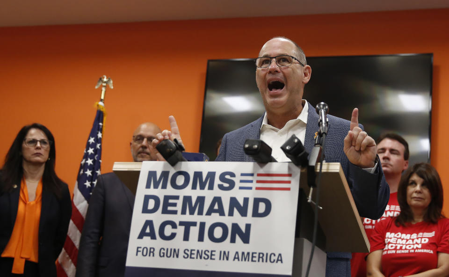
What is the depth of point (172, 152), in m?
1.408
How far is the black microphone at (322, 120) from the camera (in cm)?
139.2
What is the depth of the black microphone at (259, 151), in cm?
128.4
